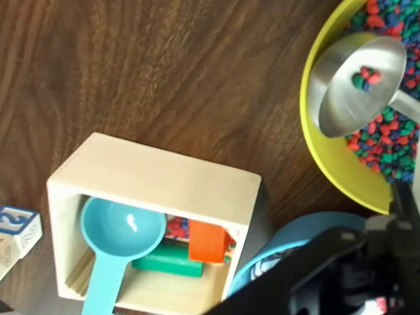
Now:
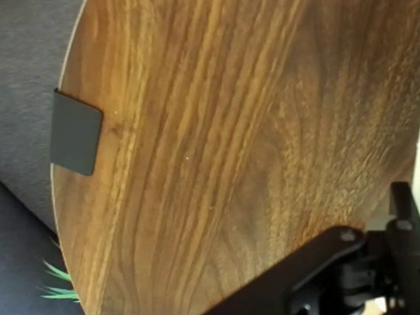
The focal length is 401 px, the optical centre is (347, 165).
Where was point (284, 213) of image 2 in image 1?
[93, 79]
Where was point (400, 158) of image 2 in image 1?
[199, 43]
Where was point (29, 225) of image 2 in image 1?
out of view
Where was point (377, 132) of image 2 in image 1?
[178, 16]
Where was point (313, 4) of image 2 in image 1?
out of view
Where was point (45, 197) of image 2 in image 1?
out of view
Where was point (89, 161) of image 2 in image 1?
out of view
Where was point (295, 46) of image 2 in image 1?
out of view
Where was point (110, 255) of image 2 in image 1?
out of view
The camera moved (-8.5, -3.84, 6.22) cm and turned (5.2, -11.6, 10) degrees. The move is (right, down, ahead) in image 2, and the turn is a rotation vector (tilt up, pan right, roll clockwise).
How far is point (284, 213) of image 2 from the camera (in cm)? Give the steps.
In image 1: (93, 79)
Lens distortion: small
Corrected for the turn = (93, 79) rotated by (-5.2, 11.6, -10) degrees = (190, 157)
Shift in x = 190 - 284 = -94 px
Pixels from centre = 190 - 347 = -157 px
Depth = (focal length * move right - pixels from centre * move ahead) / shift = (401 * (-8.5) - (-157) * 6.22) / (-94) = (-3408.5 - (-976.54)) / (-94) = -2431.96 / (-94) = 25.9 cm
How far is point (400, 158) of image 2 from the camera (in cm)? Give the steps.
In image 1: (199, 43)
Lens distortion: small
Corrected for the turn = (199, 43) rotated by (-5.2, 11.6, -10) degrees = (273, 106)
Shift in x = 273 - 400 = -127 px
Pixels from centre = 273 - 347 = -74 px
Depth = (focal length * move right - pixels from centre * move ahead) / shift = (401 * (-8.5) - (-74) * 6.22) / (-127) = (-3408.5 - (-460.28)) / (-127) = -2948.22 / (-127) = 23.2 cm
